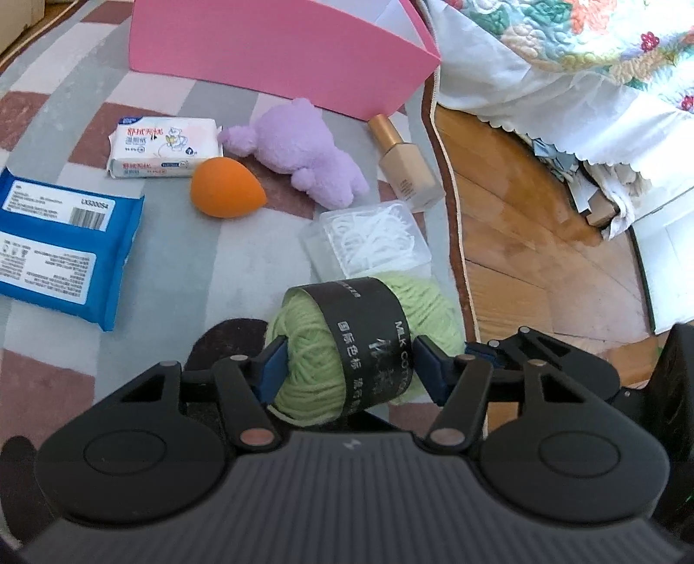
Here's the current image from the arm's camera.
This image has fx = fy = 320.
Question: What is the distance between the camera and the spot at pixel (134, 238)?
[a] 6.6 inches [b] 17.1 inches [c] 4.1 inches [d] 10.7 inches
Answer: a

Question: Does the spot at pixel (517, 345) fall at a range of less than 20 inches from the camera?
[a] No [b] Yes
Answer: b

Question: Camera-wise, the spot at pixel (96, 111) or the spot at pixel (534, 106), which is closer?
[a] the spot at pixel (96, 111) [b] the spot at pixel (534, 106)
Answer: a

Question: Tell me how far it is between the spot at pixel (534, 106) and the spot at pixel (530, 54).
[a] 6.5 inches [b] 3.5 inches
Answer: a

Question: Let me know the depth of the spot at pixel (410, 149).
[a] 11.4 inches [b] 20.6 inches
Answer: a

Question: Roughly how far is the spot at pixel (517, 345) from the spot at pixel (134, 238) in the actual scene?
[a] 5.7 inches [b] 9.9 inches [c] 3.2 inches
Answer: b

